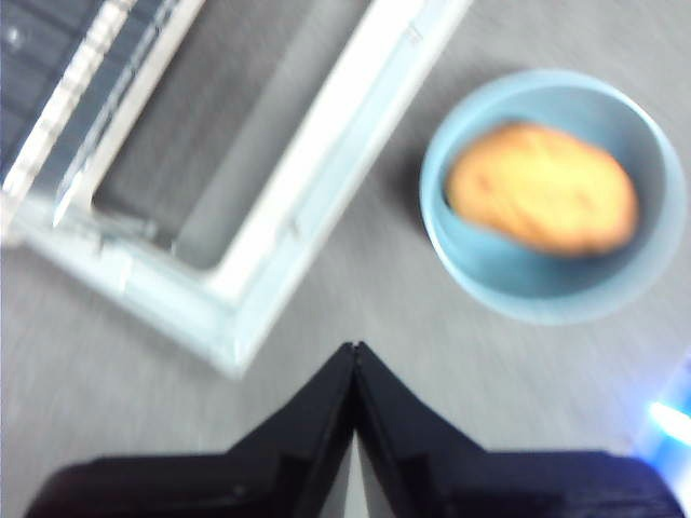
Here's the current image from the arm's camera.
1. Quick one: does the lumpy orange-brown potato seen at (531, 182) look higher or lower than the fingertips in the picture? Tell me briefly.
The lumpy orange-brown potato seen at (531, 182) is higher in the picture.
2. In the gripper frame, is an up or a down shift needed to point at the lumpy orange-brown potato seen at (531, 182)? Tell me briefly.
Move up.
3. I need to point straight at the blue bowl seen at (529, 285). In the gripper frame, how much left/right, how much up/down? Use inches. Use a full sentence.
The gripper should go 3.7 inches to the right and 1.4 inches down.
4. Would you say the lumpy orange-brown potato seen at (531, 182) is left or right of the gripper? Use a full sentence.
Horizontally, the lumpy orange-brown potato seen at (531, 182) is offset from the gripper to the right.
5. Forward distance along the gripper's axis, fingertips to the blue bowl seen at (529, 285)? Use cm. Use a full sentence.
The approach depth from the fingertips to the blue bowl seen at (529, 285) is about 14.0 centimeters.
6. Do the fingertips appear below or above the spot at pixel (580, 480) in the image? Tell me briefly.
In the image, the fingertips are above the spot at pixel (580, 480).
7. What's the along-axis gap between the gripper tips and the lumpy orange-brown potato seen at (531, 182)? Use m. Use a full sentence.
In the gripper's forward direction, the gap from the tips to the lumpy orange-brown potato seen at (531, 182) measures 0.140 meters.
